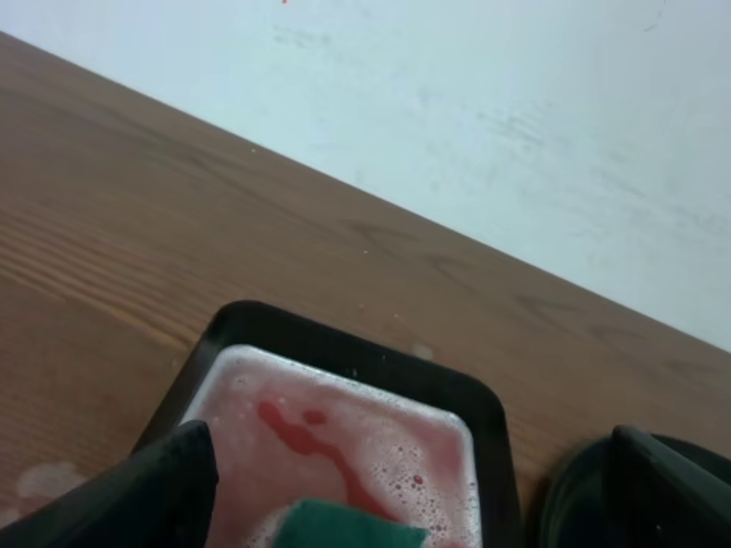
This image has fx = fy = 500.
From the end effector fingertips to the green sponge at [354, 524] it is 16 cm.
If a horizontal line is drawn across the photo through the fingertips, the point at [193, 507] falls below it.
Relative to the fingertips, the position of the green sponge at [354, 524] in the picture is lower.
